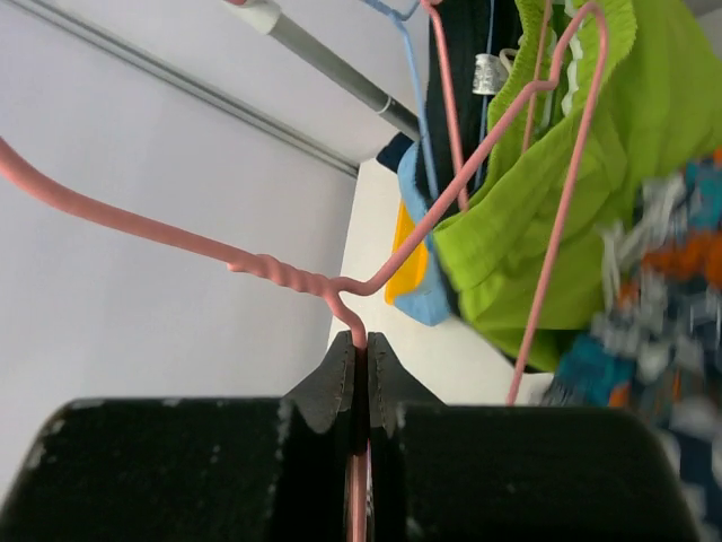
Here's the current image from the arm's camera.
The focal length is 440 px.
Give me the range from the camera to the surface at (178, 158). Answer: 82.9 centimeters
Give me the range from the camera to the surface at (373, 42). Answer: 74.7 centimeters
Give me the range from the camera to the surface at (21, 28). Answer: 67.9 centimeters
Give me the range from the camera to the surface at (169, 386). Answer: 80.1 centimeters
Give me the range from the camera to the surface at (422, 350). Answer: 78.0 centimeters
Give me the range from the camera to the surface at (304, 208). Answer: 100.4 centimeters
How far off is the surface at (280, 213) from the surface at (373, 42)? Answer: 40.2 centimeters
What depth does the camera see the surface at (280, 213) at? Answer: 96.5 centimeters
